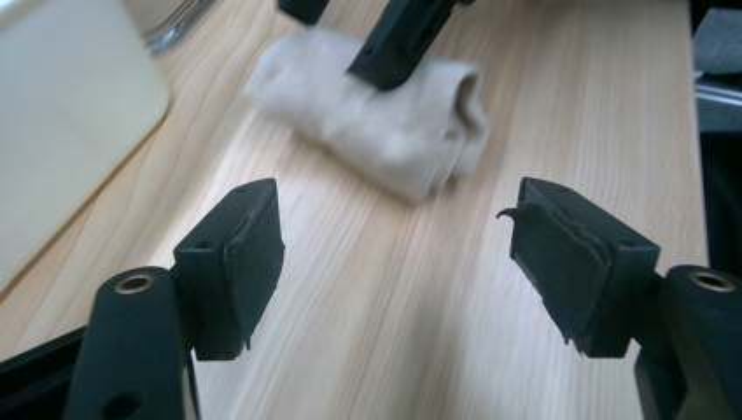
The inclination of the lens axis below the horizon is 61 deg.
